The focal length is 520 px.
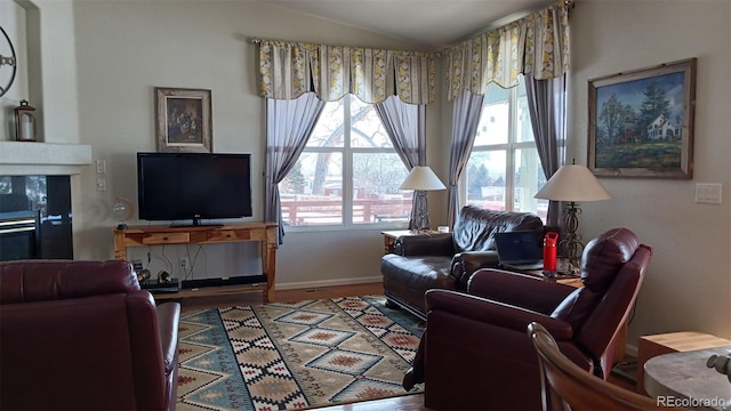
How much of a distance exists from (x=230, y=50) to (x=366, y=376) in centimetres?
355

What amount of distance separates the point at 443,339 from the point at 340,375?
3.22ft

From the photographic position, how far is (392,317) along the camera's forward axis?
446 cm

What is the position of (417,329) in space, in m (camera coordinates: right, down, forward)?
(0.41, 0.98, 4.14)

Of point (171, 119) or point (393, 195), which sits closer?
point (171, 119)

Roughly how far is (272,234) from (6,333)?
3421 mm

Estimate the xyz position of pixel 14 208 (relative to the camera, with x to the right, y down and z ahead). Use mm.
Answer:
(-2780, 23, 4137)

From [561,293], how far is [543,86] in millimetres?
2242

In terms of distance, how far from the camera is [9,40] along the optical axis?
411cm

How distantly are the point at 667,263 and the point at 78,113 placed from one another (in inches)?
195

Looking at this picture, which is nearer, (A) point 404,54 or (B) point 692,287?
(B) point 692,287

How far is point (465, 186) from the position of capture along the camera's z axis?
19.1 feet

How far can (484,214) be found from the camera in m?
4.62

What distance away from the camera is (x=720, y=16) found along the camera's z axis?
2.99 meters

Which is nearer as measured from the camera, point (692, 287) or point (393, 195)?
point (692, 287)

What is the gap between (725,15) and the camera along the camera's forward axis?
2.96 meters

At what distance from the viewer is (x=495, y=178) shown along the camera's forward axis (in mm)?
5285

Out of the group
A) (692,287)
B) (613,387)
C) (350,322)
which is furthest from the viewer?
(350,322)

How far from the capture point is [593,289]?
2.19m

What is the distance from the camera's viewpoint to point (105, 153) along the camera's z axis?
4.92m

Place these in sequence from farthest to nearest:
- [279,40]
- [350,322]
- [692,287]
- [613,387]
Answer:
[279,40] → [350,322] → [692,287] → [613,387]

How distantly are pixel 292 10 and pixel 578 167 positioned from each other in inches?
136

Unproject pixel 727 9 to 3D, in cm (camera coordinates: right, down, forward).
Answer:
(204, -111, 295)
